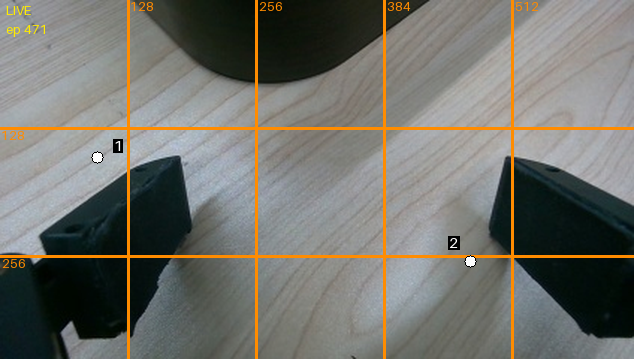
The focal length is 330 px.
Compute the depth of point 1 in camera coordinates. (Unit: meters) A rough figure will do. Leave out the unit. 0.10
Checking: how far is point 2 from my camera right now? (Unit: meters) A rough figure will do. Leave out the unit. 0.09
